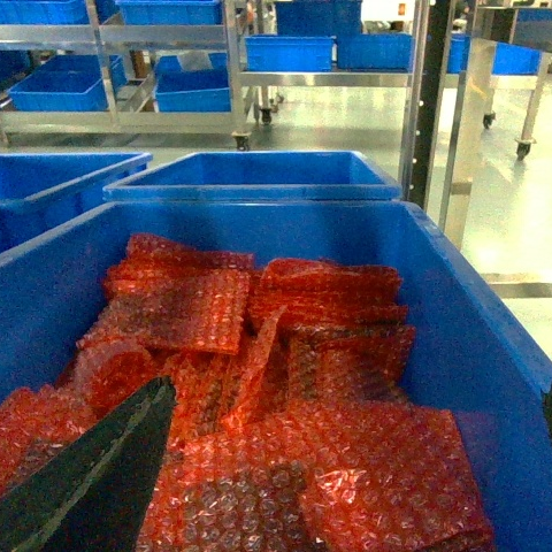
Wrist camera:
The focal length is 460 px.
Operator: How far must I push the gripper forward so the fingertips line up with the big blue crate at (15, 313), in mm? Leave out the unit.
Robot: 201
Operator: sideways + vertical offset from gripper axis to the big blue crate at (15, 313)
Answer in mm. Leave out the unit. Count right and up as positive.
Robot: (-232, -117)
